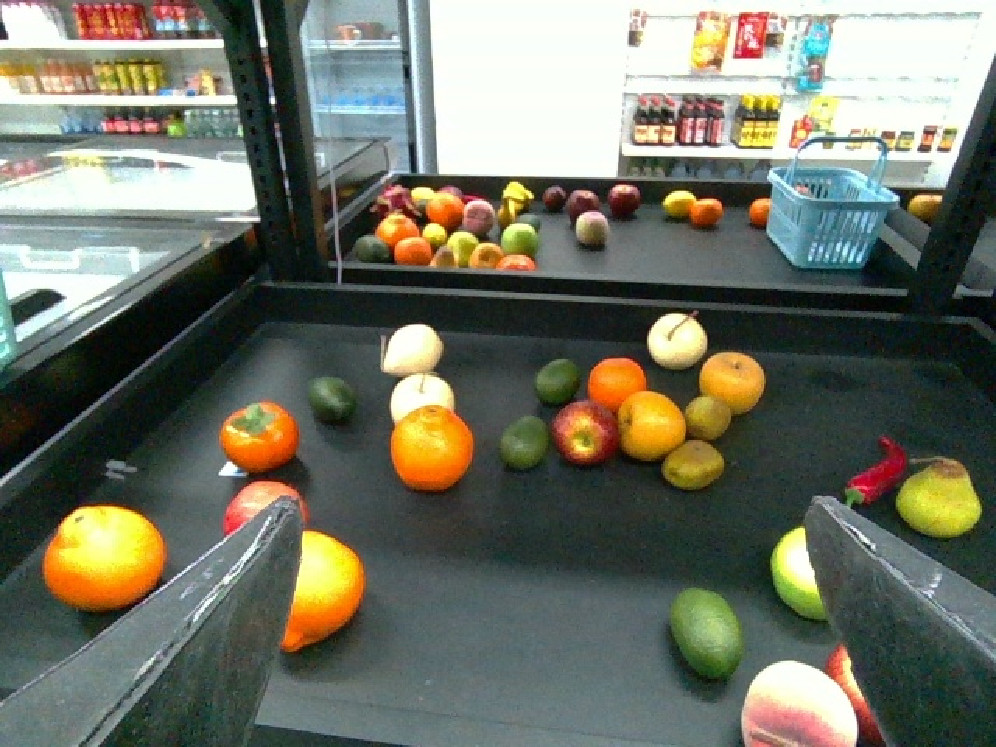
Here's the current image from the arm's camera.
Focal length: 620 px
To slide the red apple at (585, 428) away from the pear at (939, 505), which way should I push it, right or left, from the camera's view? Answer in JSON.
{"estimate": "left"}
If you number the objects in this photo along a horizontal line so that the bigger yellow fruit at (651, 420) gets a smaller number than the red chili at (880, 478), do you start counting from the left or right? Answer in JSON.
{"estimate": "left"}
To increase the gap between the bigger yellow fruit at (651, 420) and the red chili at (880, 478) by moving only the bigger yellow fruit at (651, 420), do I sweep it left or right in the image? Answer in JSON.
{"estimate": "left"}
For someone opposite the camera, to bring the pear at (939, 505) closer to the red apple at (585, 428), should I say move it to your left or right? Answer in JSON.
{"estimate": "right"}
